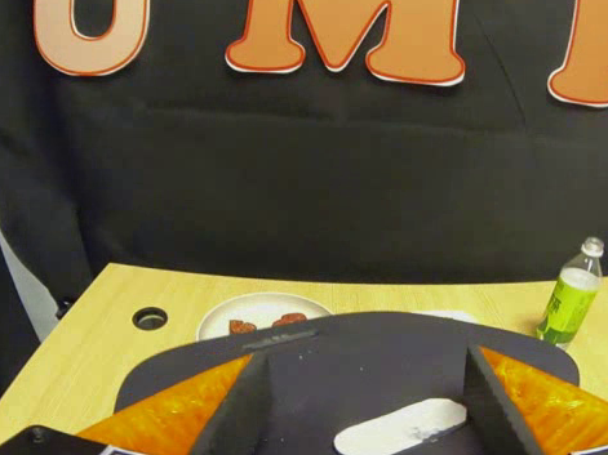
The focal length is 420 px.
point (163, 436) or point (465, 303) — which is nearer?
point (163, 436)

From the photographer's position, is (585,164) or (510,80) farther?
(585,164)

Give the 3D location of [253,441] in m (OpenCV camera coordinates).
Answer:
(-0.021, 0.088, 0.130)

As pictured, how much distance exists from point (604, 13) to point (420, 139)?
0.43m

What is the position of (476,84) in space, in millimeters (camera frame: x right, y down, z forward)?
(269, -255, 571)

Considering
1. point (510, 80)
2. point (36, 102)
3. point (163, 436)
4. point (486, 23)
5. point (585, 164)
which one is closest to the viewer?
point (163, 436)

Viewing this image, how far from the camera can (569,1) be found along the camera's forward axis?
470 millimetres

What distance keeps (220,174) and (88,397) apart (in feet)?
1.53

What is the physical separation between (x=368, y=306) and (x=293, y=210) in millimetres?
229

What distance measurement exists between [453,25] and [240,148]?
16.25 inches

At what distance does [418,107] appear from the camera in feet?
1.98

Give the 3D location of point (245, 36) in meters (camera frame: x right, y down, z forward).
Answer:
(-0.098, -0.328, 0.567)

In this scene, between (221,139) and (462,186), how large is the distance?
1.387 feet

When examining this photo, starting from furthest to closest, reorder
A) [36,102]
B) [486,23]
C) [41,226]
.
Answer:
[41,226] > [36,102] > [486,23]

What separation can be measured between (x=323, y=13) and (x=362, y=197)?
0.35 m

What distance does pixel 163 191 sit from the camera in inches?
29.22

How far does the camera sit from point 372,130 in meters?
0.63

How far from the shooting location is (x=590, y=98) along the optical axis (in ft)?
1.82

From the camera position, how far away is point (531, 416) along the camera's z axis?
0.10 metres

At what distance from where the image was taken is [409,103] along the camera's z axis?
0.60 m

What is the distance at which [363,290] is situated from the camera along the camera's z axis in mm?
694

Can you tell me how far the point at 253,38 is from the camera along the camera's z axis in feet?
1.86

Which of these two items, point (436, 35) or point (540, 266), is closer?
point (436, 35)
